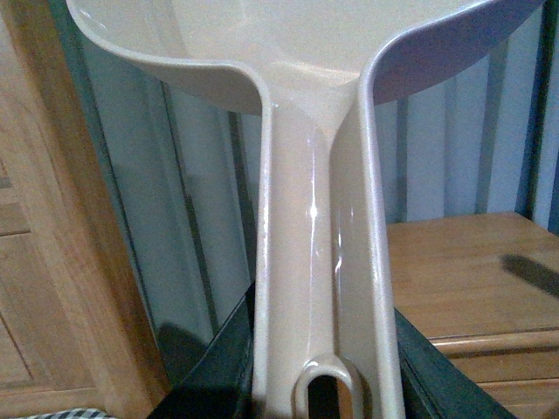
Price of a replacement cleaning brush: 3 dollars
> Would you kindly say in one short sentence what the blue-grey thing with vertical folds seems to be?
It looks like a curtain hanging in the background.
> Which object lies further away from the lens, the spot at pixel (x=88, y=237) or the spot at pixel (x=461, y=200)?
spot at pixel (x=461, y=200)
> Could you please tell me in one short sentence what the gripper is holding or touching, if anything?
The gripper appears to be holding a glossy beige object by its handle, which looks like a dustpan.
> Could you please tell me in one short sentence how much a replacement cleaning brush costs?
A replacement cleaning brush costs 3 dollars.
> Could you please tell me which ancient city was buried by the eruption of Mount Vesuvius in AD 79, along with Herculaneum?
Pompeii
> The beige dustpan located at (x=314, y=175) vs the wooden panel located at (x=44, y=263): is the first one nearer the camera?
yes
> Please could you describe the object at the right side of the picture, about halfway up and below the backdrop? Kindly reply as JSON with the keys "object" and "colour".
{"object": "wooden furniture or panel", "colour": "brown"}
